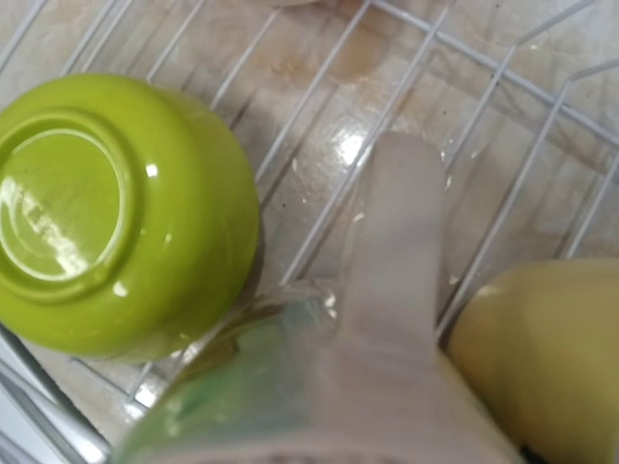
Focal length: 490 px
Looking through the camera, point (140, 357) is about 16.8cm away.
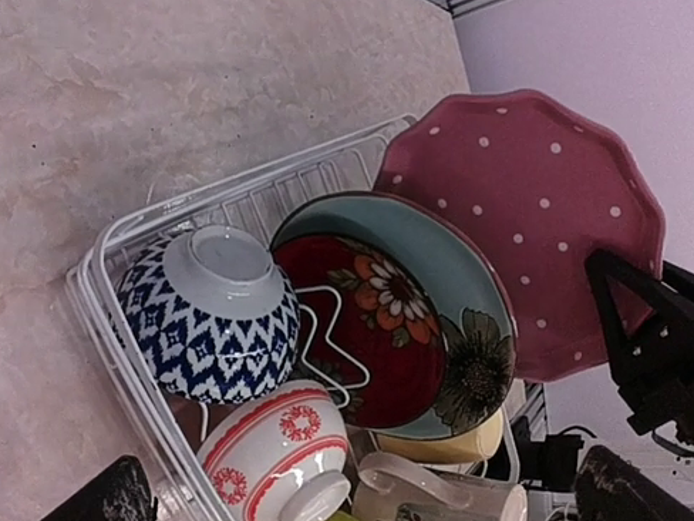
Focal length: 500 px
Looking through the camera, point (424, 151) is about 30.2cm away.
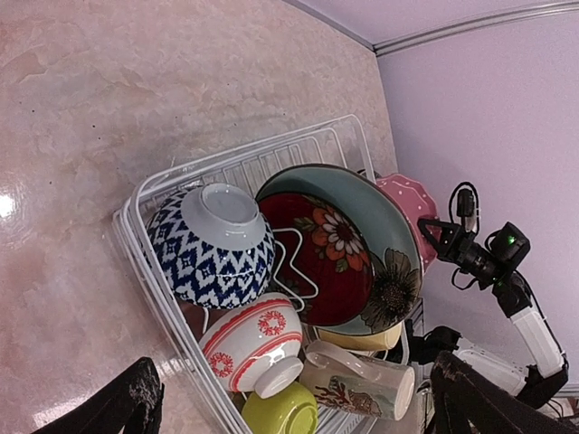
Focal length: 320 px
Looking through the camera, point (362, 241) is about 27.1cm away.
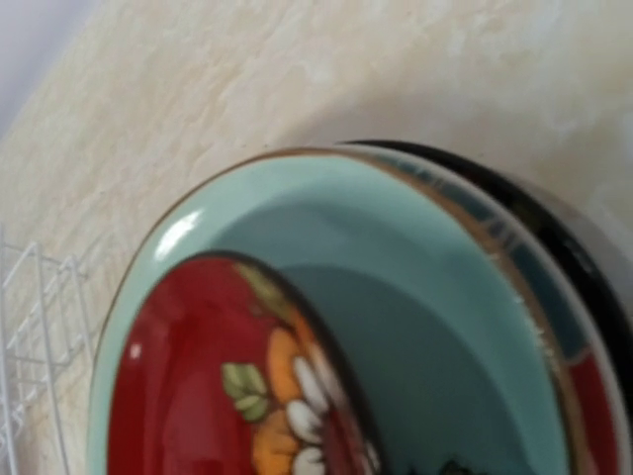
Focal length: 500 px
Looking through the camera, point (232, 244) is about 16.7cm away.
